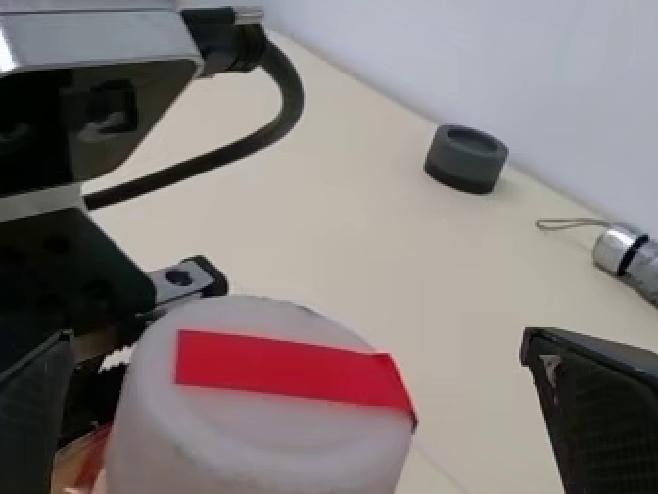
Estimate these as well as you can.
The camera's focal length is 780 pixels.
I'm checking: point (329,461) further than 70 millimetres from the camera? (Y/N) Y.
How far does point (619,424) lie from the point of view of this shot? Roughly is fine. Close to 86 millimetres.
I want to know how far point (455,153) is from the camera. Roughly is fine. It's 690 millimetres away.
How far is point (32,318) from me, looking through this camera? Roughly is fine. 139 millimetres or so.
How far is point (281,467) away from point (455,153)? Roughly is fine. About 615 millimetres.
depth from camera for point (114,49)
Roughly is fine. 116 millimetres.
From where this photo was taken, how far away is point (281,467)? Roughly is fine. Looks like 95 millimetres.
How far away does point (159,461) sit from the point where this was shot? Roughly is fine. The camera is 97 millimetres from point (159,461).
